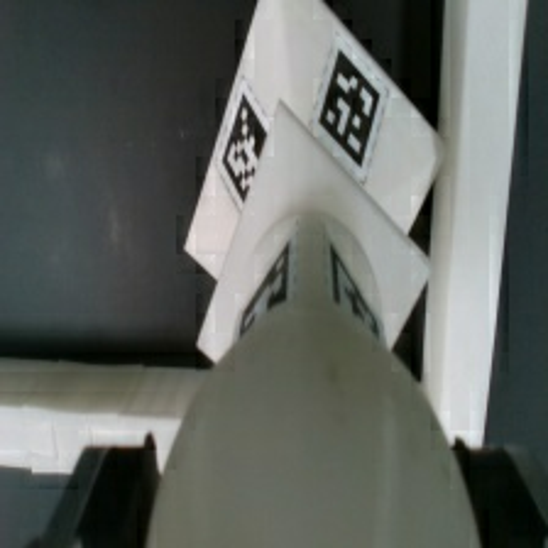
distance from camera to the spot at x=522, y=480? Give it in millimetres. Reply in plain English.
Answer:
Along the camera's viewing axis, the spot at x=522, y=480 is 81 mm out.
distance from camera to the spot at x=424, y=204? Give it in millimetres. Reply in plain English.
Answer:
Along the camera's viewing axis, the spot at x=424, y=204 is 184 mm out.
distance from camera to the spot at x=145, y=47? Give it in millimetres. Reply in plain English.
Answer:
Along the camera's viewing axis, the spot at x=145, y=47 is 186 mm out.
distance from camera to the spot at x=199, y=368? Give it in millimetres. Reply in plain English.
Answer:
Along the camera's viewing axis, the spot at x=199, y=368 is 215 mm out.
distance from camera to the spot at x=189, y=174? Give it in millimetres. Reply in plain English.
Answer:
Along the camera's viewing axis, the spot at x=189, y=174 is 196 mm out.
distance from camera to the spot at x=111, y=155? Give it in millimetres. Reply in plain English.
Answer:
Along the camera's viewing axis, the spot at x=111, y=155 is 198 mm out.
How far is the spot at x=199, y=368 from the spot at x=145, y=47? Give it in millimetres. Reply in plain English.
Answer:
The distance from the spot at x=199, y=368 to the spot at x=145, y=47 is 97 mm.
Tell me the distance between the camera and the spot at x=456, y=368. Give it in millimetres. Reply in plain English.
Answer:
The distance from the camera to the spot at x=456, y=368 is 170 mm.
